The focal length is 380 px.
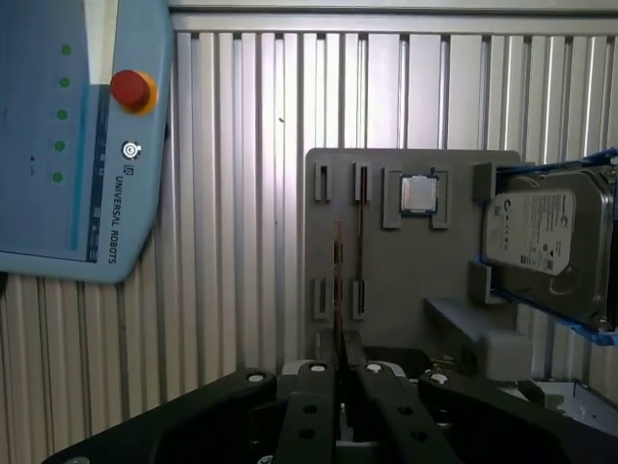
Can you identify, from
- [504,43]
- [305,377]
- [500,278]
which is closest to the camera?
[305,377]

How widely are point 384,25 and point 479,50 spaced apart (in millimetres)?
93

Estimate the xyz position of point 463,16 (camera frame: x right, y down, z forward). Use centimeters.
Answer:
(14.5, -20.7, 35.6)

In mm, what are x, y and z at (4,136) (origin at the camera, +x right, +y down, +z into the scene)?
(-271, -88, 334)

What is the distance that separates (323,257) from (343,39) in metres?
0.21

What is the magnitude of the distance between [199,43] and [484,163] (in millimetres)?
286

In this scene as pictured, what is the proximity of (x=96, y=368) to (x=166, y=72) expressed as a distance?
298 mm

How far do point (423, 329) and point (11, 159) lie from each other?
412mm

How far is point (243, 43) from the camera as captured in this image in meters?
0.36

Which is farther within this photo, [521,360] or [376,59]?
[376,59]

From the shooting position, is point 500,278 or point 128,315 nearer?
point 500,278

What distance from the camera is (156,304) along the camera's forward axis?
0.38m

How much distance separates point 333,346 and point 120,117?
28.9 centimetres

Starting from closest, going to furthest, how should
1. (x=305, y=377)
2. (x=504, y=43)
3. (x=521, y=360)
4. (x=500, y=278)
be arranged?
1. (x=305, y=377)
2. (x=521, y=360)
3. (x=500, y=278)
4. (x=504, y=43)

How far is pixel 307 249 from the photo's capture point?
0.37 metres

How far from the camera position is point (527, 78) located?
0.36 meters

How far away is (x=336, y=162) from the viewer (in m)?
0.36

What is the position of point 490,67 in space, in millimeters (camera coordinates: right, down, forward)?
(172, -161, 360)

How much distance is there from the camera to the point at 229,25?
1.159 feet

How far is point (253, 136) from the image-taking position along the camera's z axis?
14.38 inches

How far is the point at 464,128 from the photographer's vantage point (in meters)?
0.36

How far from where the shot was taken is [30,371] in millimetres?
385

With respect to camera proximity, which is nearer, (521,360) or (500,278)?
(521,360)
